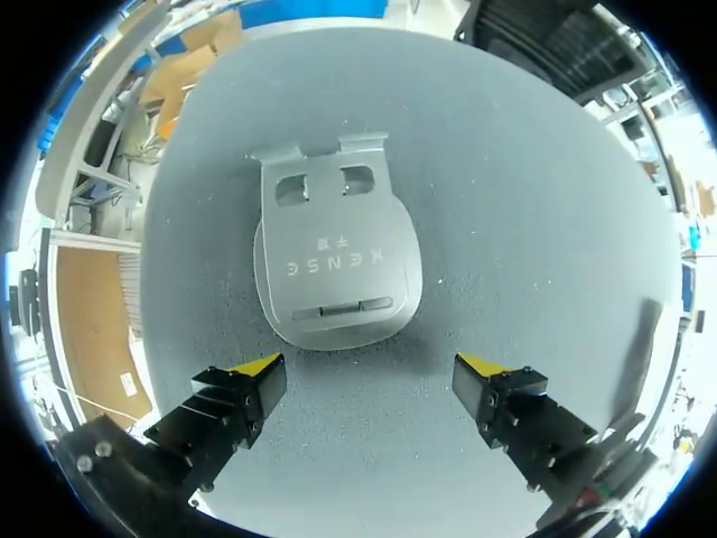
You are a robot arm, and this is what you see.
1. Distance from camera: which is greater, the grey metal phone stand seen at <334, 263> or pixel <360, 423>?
Pixel <360, 423> is more distant.
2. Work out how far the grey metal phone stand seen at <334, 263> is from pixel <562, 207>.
approx 17.4 centimeters
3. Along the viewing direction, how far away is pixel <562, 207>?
I'd estimate 13.0 centimeters.
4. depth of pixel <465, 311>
Roughly 12.3 centimeters.
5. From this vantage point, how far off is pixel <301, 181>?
I'd say 10.0 centimeters.
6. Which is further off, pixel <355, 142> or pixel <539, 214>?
Pixel <539, 214> is further.
